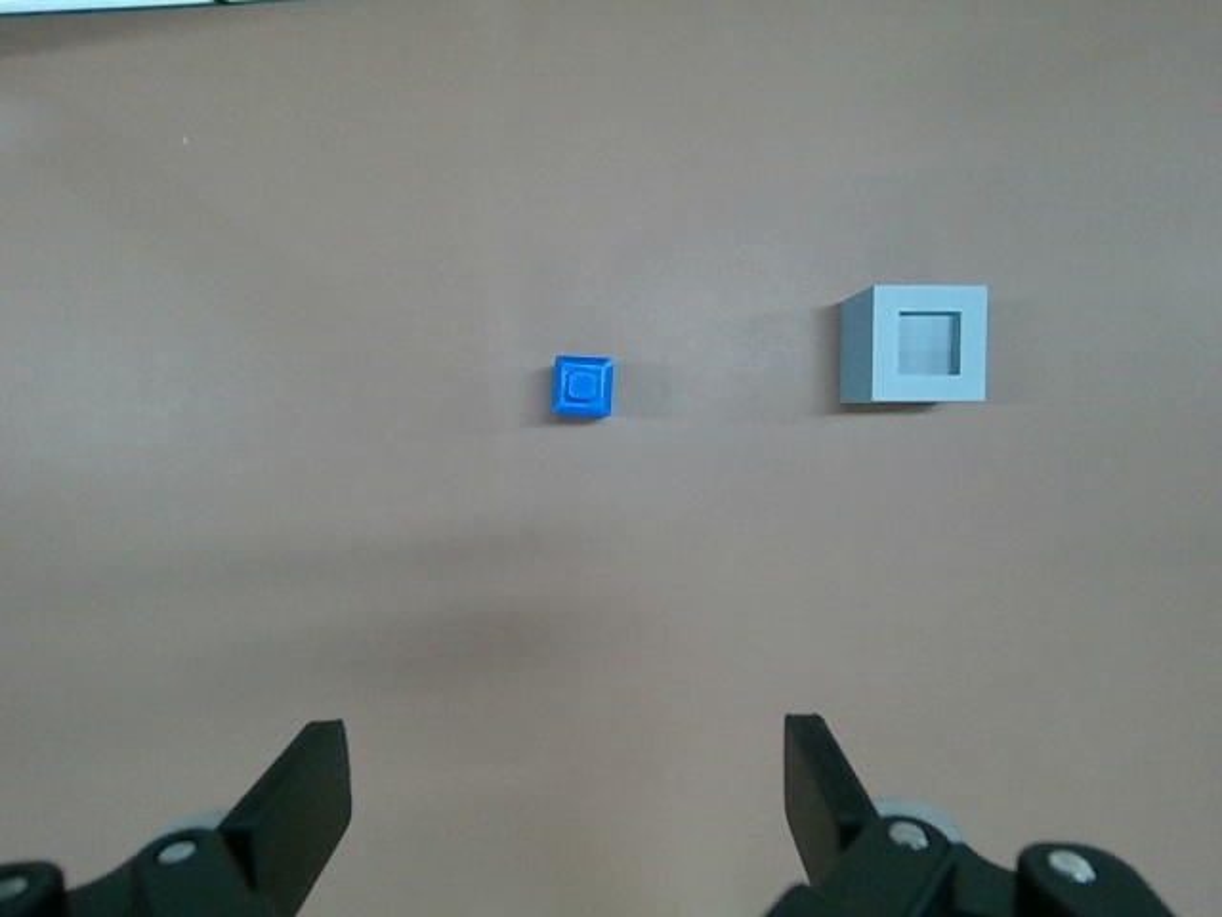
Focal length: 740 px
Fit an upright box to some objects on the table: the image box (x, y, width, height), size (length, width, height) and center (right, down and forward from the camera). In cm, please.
1. light blue square box: [840, 285, 147, 118]; [10.1, 8.7, 7.9]; [24.5, -9.1, 61.1] cm

